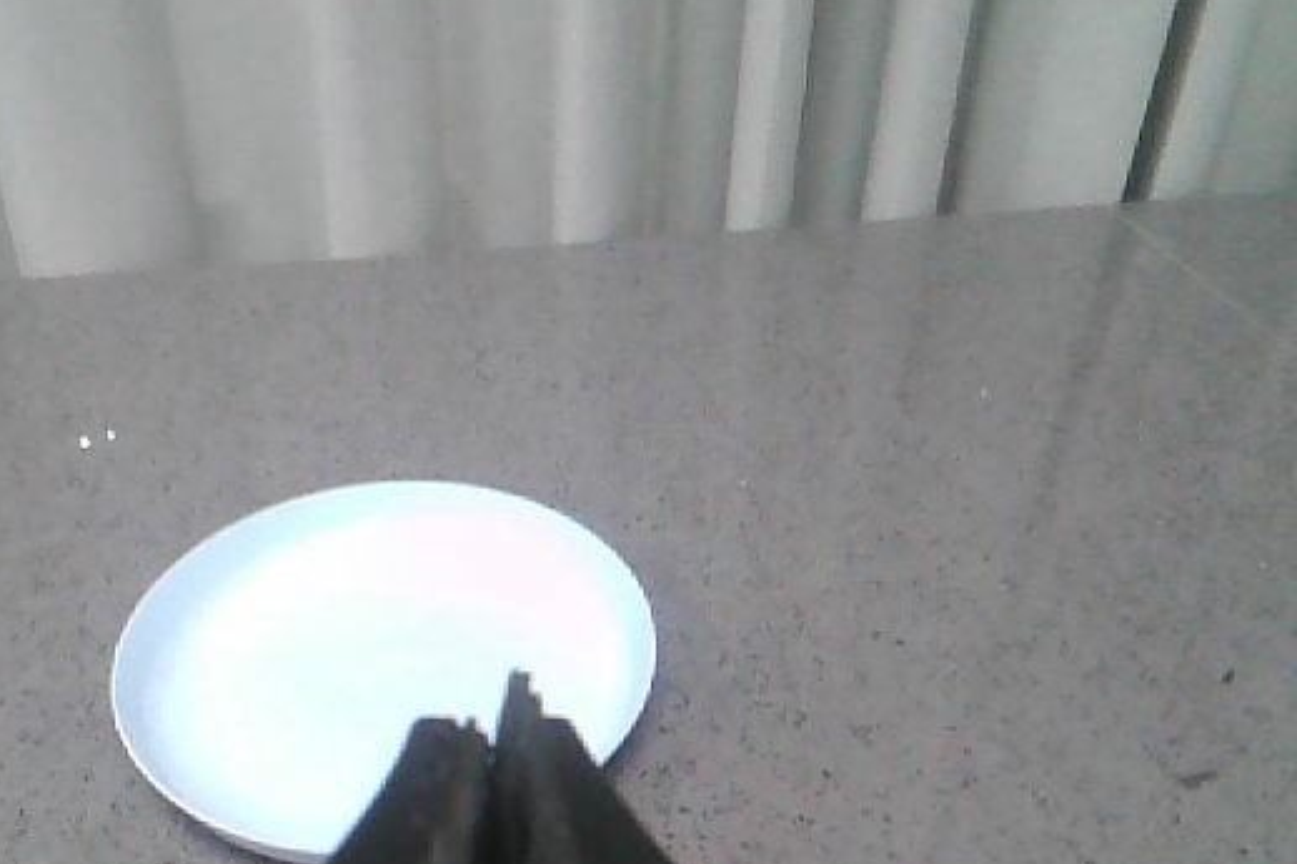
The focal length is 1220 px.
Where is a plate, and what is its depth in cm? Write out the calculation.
Position in the image: (354, 612)
Endpoints: (126, 745), (625, 565)
Apparent span = √((625 - 126)² + (745 - 565)²) = 530 px
Physical span ≈ 18.2 cm
Distance = focal length · physical span / apparent span = 1220 · 18.2 / 530 = 41.9 cm
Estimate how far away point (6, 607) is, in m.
0.471
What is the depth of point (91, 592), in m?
0.477
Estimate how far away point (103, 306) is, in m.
0.668
